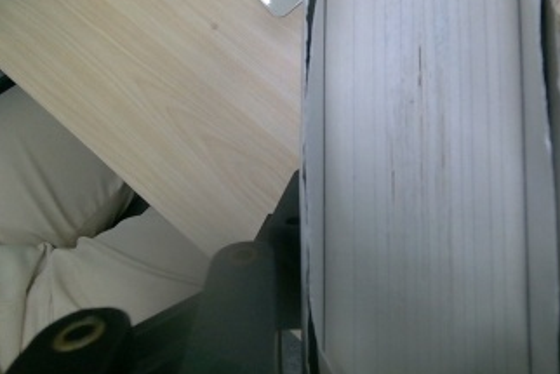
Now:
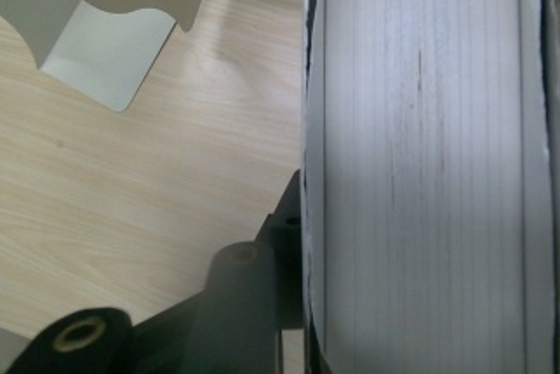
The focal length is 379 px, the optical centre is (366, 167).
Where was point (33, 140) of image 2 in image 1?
[193, 15]
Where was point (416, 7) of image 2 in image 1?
moved
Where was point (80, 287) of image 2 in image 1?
[186, 157]
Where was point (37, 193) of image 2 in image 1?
[179, 62]
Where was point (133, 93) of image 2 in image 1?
[295, 4]
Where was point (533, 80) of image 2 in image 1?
moved
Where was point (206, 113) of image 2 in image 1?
hidden
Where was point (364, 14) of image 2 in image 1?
moved
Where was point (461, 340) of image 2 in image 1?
moved
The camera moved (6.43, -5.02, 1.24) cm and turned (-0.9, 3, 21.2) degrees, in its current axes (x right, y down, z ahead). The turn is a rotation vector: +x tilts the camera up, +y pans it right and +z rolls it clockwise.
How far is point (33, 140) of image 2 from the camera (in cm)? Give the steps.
In image 1: (193, 15)
Lens distortion: small
With the camera's turn undone = (193, 15) rotated by (0.9, -3, -21.2) degrees = (121, 83)
Disparity in x = 121 - 33 = 88 px
Pixels from centre = 121 - 366 = -245 px
Depth = (focal length * move right - pixels from centre * move ahead) / disparity = (379 * 6.43 - (-245) * 1.24) / 88 = (2436.97 - (-303.8)) / 88 = 2740.77 / 88 = 31.1 cm
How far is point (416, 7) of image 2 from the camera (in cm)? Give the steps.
In image 1: it moved, so can't triangulate
Depth by eye: about 6.8 cm
